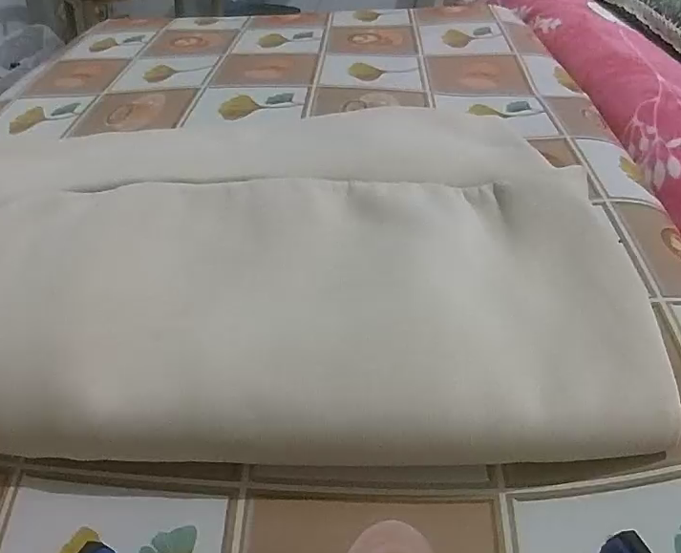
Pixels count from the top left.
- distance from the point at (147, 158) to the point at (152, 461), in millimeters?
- 178 millimeters
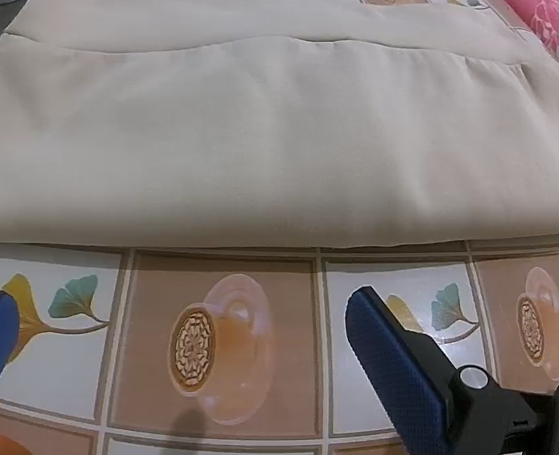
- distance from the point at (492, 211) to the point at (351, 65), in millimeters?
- 124 millimeters
